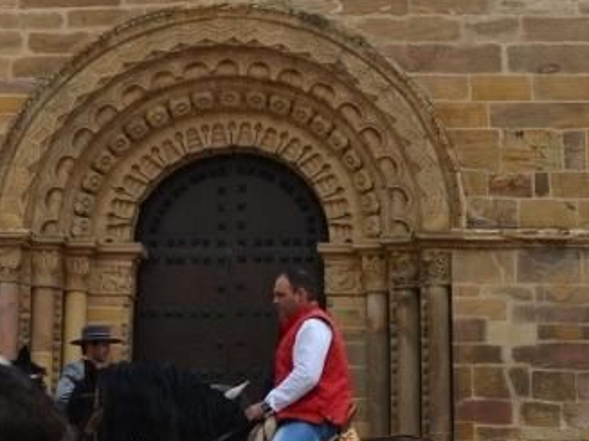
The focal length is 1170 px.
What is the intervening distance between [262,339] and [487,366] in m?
1.89

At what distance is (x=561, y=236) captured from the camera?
9490 millimetres

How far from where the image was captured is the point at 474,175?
9.69 metres

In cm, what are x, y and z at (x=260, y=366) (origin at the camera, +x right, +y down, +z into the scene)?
(-29, 122, 987)

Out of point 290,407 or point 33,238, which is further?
point 33,238

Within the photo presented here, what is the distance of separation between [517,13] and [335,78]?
1.66 metres

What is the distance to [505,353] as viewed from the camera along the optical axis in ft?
30.7

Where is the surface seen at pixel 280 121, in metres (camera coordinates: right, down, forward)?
(-0.13, -0.86, 10.16)

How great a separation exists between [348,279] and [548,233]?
5.57 ft

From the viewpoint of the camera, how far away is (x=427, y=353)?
9.48 meters

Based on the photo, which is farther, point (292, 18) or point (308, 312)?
point (292, 18)

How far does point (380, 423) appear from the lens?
9.70m

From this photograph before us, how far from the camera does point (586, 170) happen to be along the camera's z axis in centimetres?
970

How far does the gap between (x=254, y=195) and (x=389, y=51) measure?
1.73 meters

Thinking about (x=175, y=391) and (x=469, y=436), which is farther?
(x=469, y=436)

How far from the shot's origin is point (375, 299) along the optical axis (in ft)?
32.2

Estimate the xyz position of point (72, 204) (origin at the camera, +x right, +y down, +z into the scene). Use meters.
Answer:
(-1.89, -0.14, 9.98)

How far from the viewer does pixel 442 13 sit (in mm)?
9996

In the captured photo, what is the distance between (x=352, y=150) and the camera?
9993 millimetres

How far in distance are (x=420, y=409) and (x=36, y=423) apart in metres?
4.99

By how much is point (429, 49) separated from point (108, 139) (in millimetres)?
2844
